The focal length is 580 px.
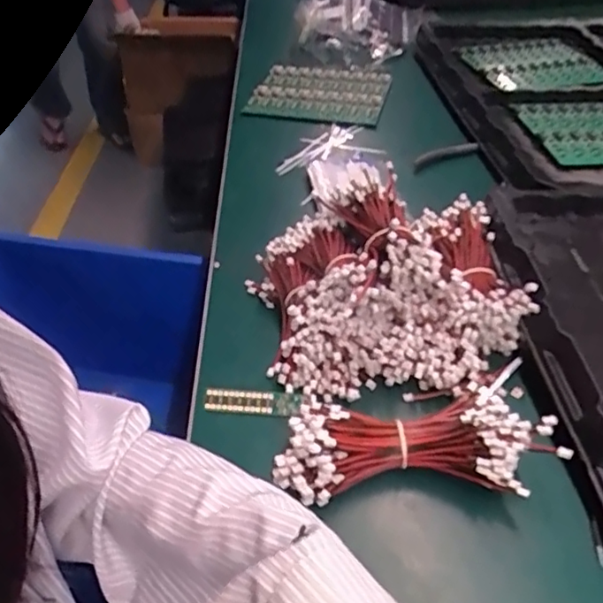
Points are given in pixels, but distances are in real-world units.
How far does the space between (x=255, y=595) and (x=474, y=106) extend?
2.210 feet

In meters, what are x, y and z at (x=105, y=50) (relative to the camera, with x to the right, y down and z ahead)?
(-0.610, -0.781, 1.795)

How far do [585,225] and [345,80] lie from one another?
1.511 feet

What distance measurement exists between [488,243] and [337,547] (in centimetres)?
34.3

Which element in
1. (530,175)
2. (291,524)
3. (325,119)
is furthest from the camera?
(325,119)

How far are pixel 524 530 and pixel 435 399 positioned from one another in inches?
4.43

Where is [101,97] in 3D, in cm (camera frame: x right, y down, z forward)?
(-66.2, -67.3, 190.3)

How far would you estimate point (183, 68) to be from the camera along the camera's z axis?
1578 millimetres

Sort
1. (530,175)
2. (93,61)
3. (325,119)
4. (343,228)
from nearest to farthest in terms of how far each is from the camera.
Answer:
(343,228), (530,175), (325,119), (93,61)

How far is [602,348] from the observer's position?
0.455 meters

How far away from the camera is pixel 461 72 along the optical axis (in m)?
0.842

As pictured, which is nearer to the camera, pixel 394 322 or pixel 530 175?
pixel 394 322

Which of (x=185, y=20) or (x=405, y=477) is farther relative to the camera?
(x=185, y=20)

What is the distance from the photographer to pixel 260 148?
76.5 cm

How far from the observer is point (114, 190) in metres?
1.968

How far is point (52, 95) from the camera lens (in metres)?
1.906

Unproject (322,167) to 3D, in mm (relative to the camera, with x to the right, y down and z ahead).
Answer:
(25, -164, 703)

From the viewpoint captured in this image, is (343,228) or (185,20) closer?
(343,228)

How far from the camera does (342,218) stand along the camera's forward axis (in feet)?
1.738

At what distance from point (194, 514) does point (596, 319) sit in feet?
1.194

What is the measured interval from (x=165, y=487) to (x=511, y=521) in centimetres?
23.5

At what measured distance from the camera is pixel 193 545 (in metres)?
0.330

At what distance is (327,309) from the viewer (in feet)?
1.501
